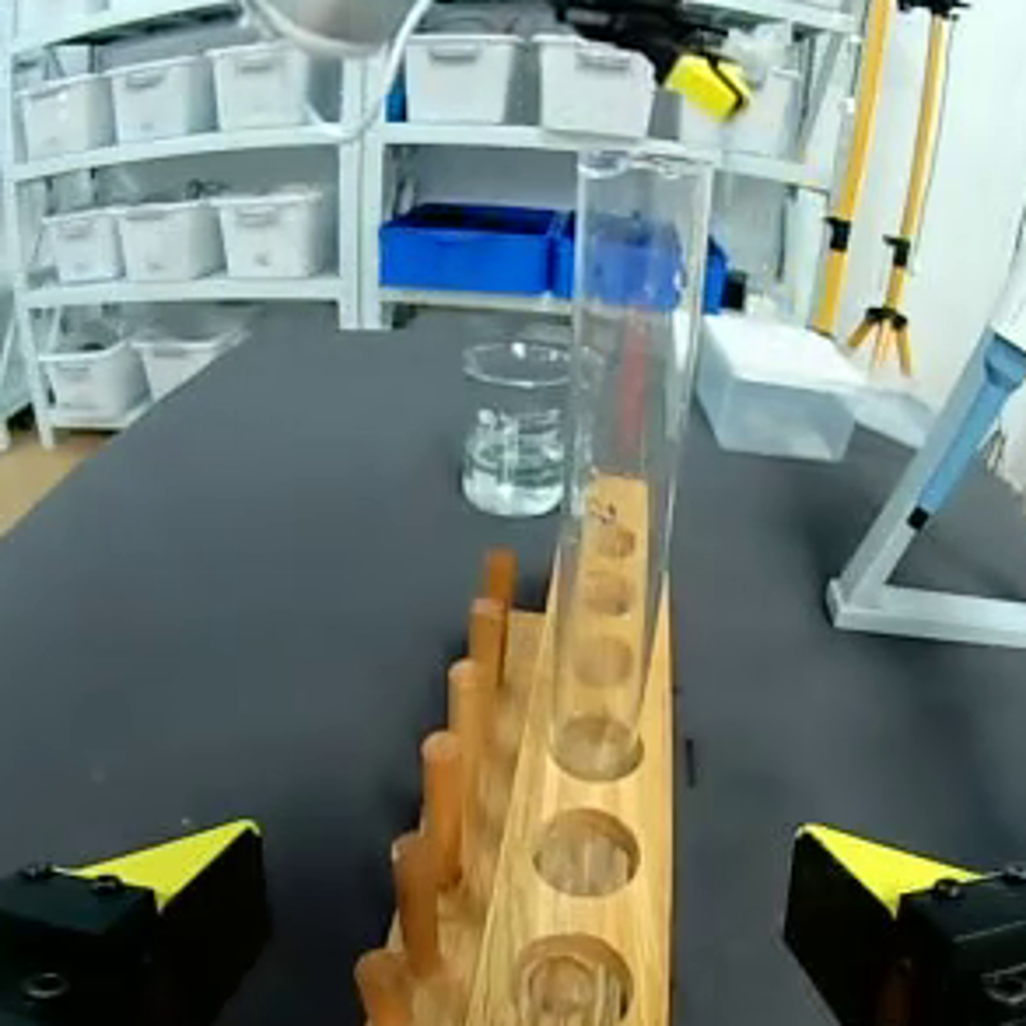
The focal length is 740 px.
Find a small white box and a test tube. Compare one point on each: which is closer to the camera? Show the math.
Small white box: pixel (600, 89), depth ~ 138.6 cm
Test tube: pixel (646, 204), depth ~ 9.5 cm
Compare the depths: 9.5 < 138.6
Closer to the camera: test tube
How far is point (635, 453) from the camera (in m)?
0.120
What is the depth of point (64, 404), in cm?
201.1
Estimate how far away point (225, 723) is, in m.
0.272
